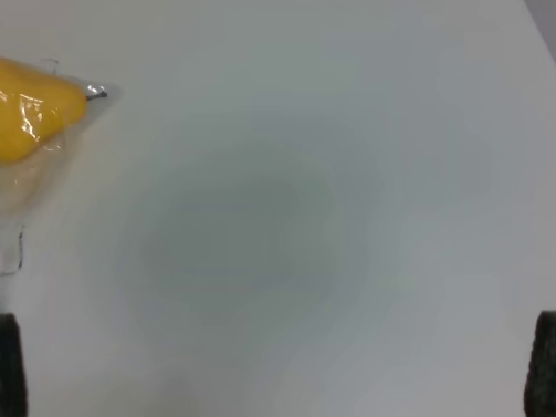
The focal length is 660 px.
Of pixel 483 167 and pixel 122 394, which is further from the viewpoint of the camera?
pixel 483 167

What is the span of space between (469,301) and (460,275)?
0.064 ft

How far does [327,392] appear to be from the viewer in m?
0.393

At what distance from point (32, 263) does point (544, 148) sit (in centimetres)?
38.4

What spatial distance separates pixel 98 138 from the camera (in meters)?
0.533

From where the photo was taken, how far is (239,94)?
565 mm

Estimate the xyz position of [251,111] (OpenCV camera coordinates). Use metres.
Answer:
(-0.022, -0.081, 0.551)

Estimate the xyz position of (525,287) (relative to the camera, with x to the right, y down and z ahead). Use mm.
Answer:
(157, 50, 437)

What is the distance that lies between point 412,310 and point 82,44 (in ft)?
1.291

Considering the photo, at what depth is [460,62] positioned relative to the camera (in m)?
0.585

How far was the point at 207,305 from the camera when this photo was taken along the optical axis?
43.1 centimetres

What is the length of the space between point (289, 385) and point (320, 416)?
2.5 centimetres

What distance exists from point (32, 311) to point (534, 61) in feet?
1.483

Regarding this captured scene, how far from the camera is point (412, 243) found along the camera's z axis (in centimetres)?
46.0

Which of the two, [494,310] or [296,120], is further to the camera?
[296,120]

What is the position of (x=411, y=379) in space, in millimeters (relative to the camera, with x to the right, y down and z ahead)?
(78, 99, 397)

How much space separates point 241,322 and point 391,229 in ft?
0.413

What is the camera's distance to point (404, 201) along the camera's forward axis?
48.4cm

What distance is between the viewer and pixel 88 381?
39.9 centimetres

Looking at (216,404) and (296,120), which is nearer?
(216,404)

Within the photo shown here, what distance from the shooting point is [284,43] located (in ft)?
2.001
